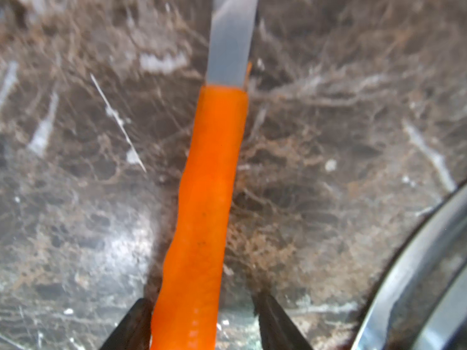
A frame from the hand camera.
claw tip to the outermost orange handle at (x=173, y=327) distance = 2.0 cm
